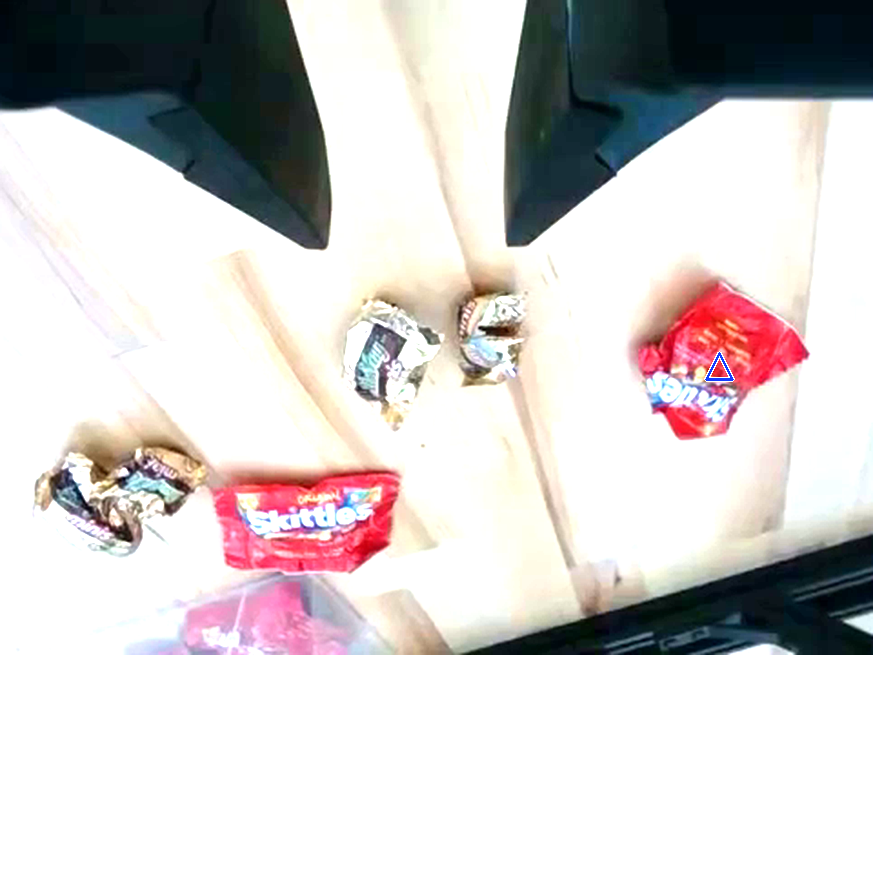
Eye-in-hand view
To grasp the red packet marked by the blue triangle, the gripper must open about 6.5 centimetres.
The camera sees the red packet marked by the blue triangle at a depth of 25.4 centimetres.
